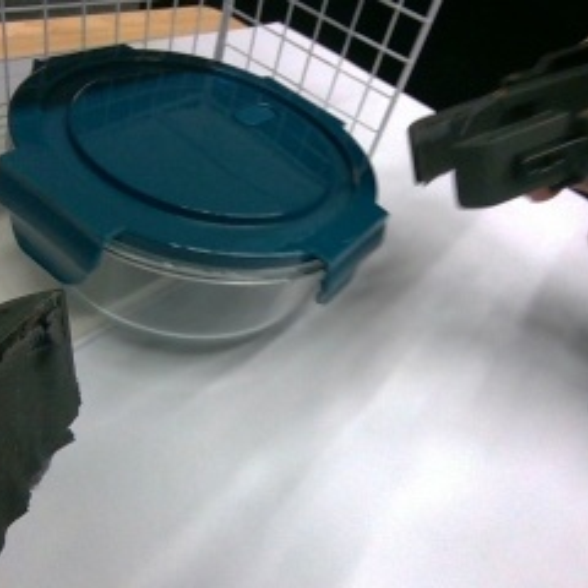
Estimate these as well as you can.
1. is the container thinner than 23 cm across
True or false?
true
